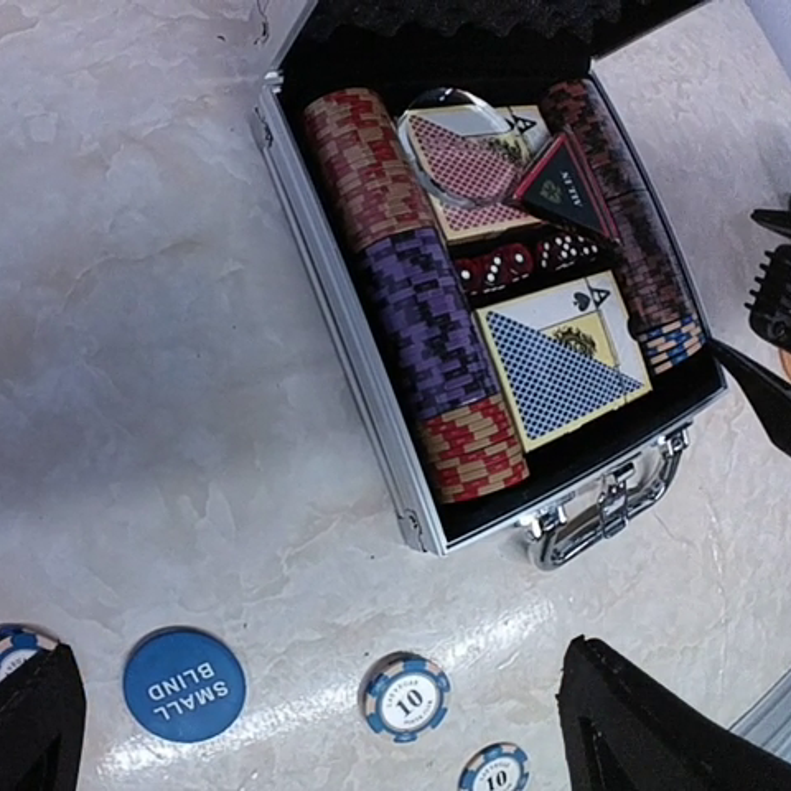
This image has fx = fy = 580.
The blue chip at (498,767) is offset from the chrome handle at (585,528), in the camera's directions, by 0.043 metres to the left, 0.116 metres down and 0.024 metres back.
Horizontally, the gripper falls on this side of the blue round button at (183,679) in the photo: right
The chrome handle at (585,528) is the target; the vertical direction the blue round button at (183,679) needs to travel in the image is up.
